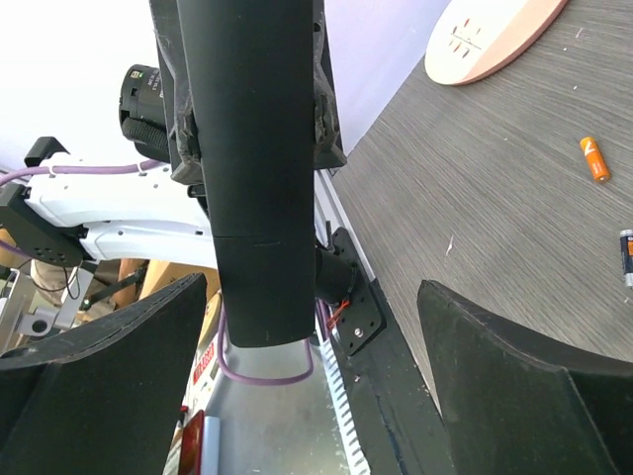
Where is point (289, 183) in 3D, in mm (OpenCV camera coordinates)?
(-10, -18, 132)

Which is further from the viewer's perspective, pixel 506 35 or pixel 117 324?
pixel 506 35

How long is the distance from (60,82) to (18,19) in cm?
9.1

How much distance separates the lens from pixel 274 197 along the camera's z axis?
13.4 cm

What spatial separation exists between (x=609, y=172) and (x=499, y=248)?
104 millimetres

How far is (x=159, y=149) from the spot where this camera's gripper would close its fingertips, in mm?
193

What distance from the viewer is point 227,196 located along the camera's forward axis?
0.431 ft

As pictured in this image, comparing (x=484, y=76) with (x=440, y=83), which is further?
(x=440, y=83)

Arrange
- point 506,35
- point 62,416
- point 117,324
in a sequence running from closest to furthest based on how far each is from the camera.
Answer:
point 62,416
point 117,324
point 506,35

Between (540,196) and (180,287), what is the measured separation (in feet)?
1.091

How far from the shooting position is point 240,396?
2.159 feet

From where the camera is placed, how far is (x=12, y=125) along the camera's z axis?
2.117 ft

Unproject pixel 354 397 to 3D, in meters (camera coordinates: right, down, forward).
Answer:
(0.041, 0.182, 0.438)

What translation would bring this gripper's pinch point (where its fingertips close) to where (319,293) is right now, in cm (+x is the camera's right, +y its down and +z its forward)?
(0.5, 5.3, 33.9)

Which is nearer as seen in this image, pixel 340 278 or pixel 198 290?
pixel 198 290

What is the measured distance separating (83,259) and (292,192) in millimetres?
408

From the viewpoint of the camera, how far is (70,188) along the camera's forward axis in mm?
359

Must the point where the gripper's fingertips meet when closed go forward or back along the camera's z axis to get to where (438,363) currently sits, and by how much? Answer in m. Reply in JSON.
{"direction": "back", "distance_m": 0.027}

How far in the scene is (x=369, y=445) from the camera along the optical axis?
393 mm

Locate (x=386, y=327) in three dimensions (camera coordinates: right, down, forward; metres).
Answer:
(0.078, 0.102, 0.441)

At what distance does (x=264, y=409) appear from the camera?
0.582m

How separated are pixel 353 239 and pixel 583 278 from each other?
1.026ft

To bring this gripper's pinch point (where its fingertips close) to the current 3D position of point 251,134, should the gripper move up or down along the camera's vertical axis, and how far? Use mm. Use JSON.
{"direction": "up", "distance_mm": 51}

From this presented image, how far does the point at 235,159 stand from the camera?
12.5 centimetres

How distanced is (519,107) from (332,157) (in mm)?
321

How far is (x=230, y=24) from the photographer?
10.6 cm

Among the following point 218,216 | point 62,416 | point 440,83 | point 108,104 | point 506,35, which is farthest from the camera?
point 108,104
